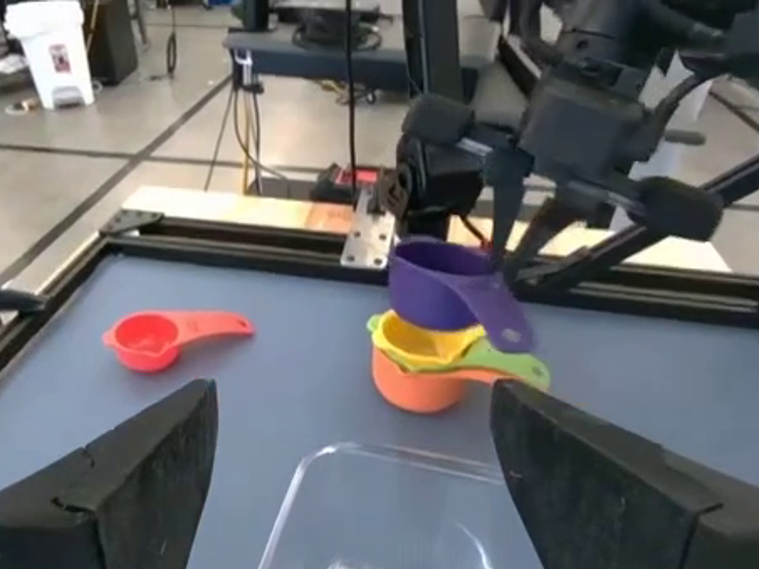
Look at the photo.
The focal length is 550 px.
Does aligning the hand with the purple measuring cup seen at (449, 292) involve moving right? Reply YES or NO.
YES.
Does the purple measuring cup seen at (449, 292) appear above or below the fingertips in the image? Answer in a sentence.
In the image, the purple measuring cup seen at (449, 292) is above the fingertips.
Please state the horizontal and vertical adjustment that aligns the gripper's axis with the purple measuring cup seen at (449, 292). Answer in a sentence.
The alignment correction needed for the purple measuring cup seen at (449, 292) in gripper coordinates is 81 mm right and 56 mm down.
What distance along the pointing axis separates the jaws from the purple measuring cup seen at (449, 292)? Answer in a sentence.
The axial distance from the jaws to the purple measuring cup seen at (449, 292) is 240 mm.
